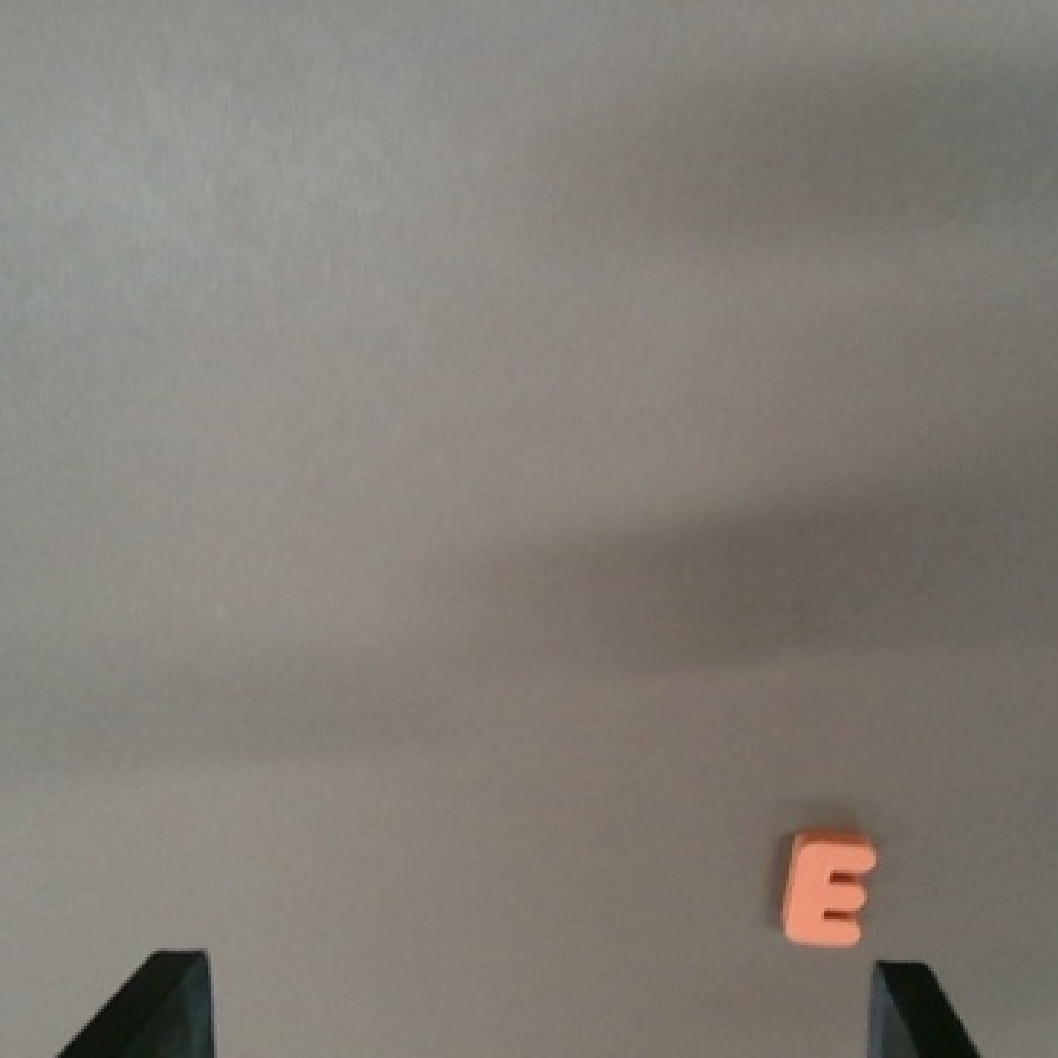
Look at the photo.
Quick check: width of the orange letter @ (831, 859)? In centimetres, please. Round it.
approx. 2 centimetres
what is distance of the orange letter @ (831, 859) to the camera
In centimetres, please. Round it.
approx. 29 centimetres
